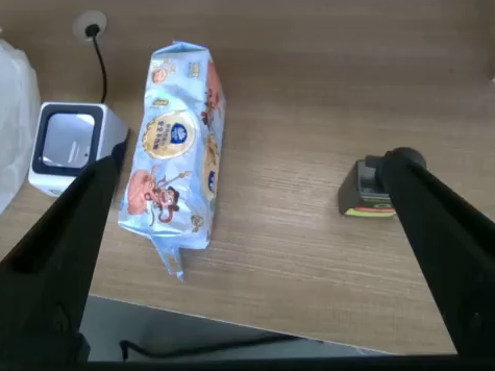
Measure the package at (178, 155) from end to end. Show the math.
Real span ≈ 24.0 cm
Opposite edges: (158, 253), (201, 47)
Span in the image = sqrt((201 - 158)^2 + (253 - 47)^2) = 210 px
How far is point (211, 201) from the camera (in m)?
0.385
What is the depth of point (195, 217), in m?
0.338
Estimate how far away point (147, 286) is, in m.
0.410
